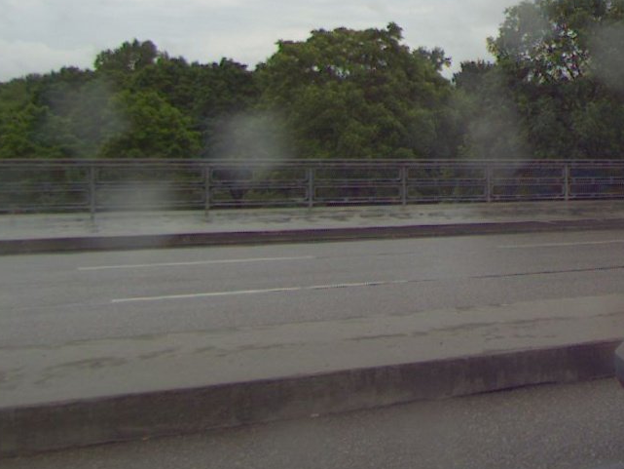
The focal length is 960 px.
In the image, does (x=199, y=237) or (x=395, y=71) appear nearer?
(x=199, y=237)

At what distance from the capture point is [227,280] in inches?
422

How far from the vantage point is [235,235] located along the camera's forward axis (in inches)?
680

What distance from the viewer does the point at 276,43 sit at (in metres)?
66.8

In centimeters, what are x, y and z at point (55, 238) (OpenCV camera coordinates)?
(-391, 1, 1659)

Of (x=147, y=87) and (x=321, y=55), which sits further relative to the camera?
(x=147, y=87)

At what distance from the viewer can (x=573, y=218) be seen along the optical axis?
2604 mm

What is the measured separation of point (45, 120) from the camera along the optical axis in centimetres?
8152

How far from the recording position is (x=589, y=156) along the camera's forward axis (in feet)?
8.75

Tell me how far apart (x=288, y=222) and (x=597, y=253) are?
1505 cm

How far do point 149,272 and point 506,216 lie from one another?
9.11 meters

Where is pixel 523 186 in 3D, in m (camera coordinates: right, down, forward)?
(0.64, -0.14, 2.91)

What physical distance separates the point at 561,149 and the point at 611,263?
367 mm

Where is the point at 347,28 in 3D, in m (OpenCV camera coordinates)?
(2.34, -13.42, 65.67)

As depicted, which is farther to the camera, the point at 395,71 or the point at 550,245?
the point at 395,71

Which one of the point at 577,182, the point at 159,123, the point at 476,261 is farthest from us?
the point at 159,123

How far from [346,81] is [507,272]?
6083cm

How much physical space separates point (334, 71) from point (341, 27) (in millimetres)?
6640

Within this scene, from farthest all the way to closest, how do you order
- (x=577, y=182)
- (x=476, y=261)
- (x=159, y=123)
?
(x=159, y=123) → (x=476, y=261) → (x=577, y=182)

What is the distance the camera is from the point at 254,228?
17.4 metres

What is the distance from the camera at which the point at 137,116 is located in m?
81.8

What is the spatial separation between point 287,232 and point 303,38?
49.3 m

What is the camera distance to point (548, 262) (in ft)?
9.03
